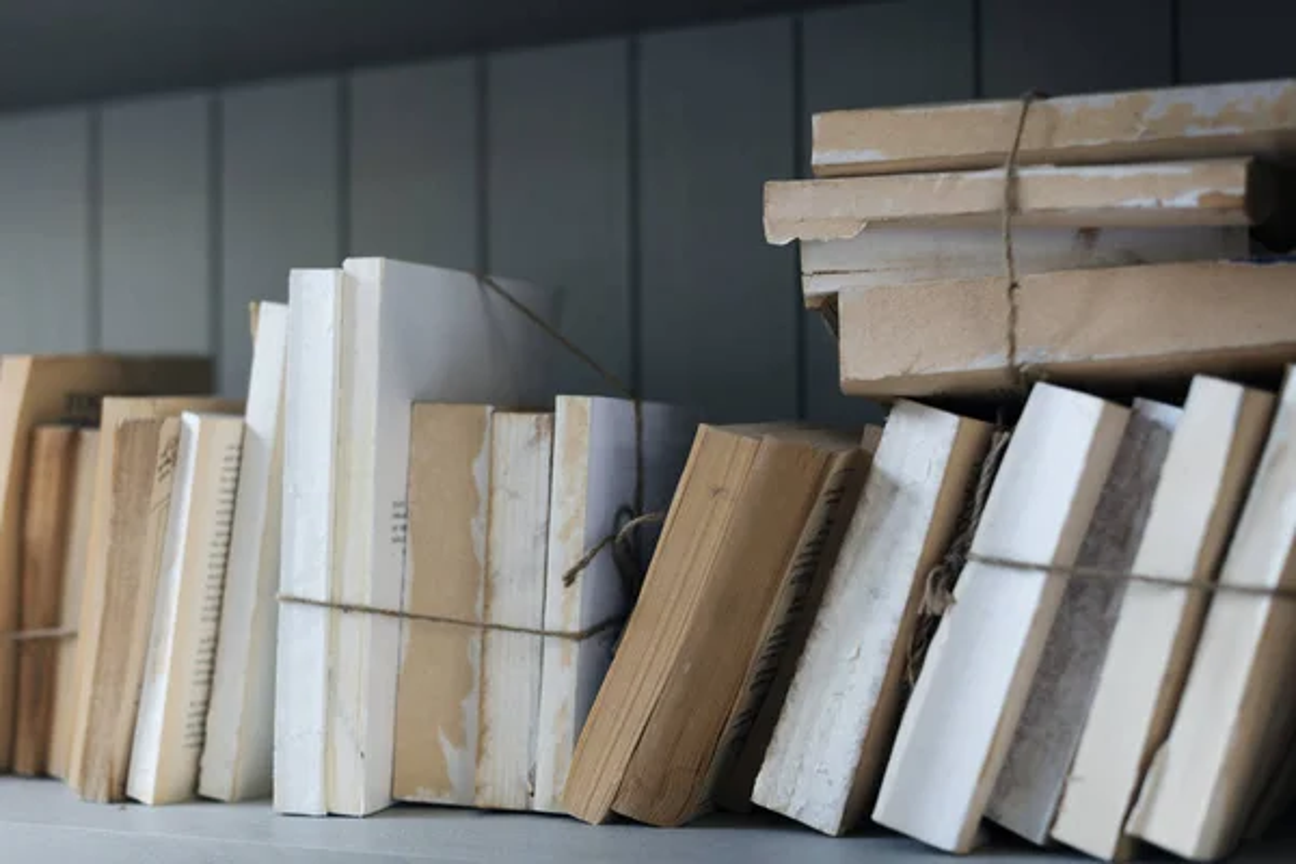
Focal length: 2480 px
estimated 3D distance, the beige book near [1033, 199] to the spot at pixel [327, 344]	27.4cm
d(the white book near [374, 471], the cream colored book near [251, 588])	8.4cm
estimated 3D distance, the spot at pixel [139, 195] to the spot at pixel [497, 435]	45.1cm
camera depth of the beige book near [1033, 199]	90.2cm
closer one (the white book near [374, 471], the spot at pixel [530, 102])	the white book near [374, 471]
